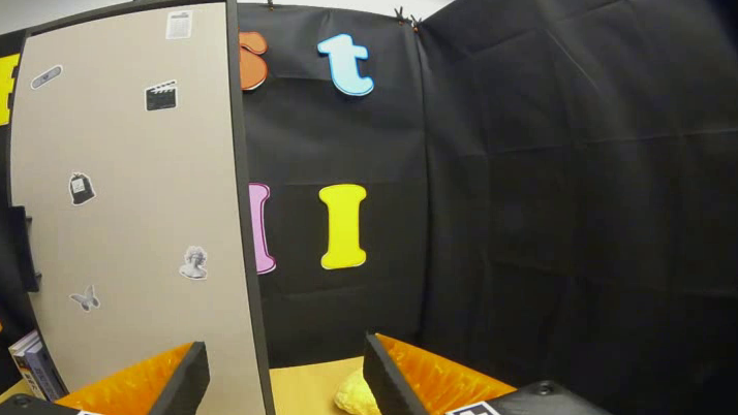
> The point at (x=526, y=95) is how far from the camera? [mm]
708 mm
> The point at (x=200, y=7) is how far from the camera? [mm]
315 mm
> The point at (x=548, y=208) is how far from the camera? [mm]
690 mm
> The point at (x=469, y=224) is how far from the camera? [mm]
922 mm
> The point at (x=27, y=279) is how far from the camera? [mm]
228 mm
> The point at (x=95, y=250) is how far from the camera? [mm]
283 mm
